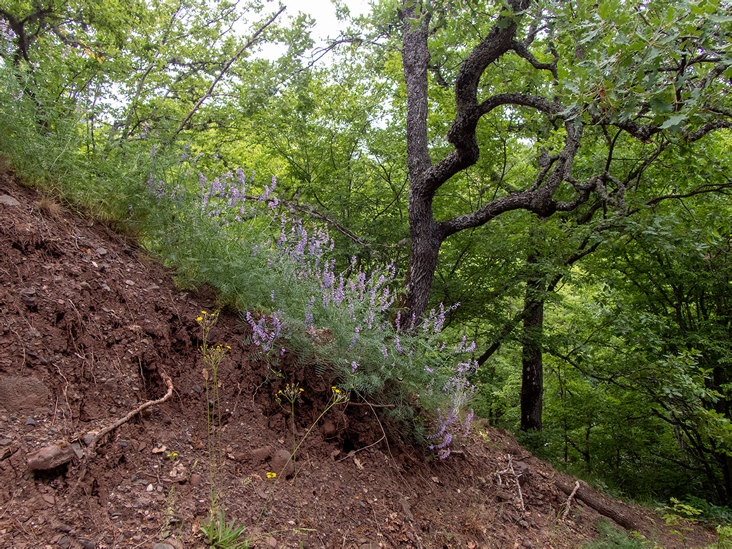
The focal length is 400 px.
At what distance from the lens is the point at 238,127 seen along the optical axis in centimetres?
1055

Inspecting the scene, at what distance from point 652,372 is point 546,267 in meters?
2.06

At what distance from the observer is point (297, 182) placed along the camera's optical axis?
8.93m

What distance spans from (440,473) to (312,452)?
4.42 ft

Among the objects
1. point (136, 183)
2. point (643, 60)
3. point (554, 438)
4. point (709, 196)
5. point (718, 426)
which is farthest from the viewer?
point (554, 438)

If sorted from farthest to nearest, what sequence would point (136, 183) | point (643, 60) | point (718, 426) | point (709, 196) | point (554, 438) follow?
point (554, 438) > point (709, 196) > point (718, 426) > point (136, 183) > point (643, 60)

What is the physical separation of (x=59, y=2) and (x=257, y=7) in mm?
5845

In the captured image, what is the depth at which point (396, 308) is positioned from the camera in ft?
16.4

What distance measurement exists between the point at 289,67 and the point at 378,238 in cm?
354

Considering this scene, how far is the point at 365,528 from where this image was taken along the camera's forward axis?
2596mm

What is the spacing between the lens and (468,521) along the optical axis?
3.18 m

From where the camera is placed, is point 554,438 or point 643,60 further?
point 554,438

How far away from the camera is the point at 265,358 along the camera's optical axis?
3160 millimetres

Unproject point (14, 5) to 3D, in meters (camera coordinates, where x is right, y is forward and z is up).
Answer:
(-4.45, 5.12, 3.41)

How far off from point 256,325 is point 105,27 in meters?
6.54

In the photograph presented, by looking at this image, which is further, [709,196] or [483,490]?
[709,196]

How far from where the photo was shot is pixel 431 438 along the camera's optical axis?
11.5 feet

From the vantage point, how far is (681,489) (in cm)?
808

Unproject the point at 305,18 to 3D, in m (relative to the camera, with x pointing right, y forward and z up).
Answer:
(-1.11, 7.42, 4.69)

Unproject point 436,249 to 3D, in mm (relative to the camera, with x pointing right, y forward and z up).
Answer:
(980, 5648, 350)

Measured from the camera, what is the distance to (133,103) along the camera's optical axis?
530 centimetres

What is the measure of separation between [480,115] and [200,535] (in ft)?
16.0

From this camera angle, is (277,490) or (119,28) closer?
(277,490)
